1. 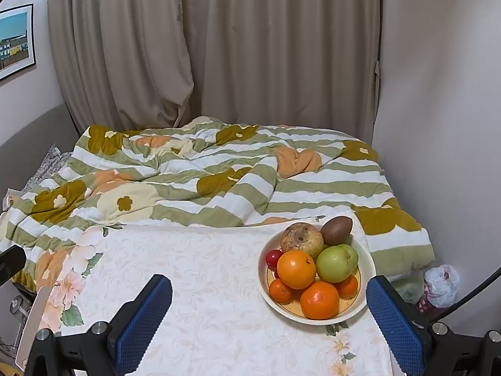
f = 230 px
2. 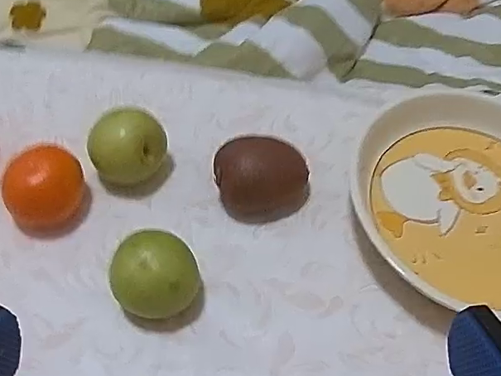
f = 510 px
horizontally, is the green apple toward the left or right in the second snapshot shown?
left

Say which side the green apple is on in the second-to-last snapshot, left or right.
right

